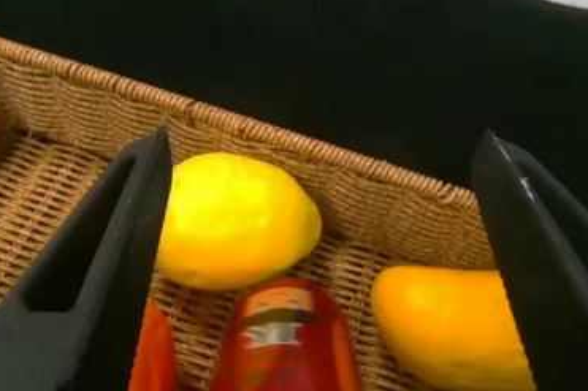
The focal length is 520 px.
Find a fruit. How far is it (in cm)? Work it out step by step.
Position in the image: (441, 307)
Edges: (451, 389), (459, 271)
Apparent size = √((459 - 451)² + (389 - 271)²) = 118 px
True size ≈ 5.3 cm
Distance from the camera = focal length · true size / apparent size = 520 · 5.3 / 118 = 23.4 cm
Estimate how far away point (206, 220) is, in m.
0.23
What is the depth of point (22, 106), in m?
0.29
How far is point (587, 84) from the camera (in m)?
0.43
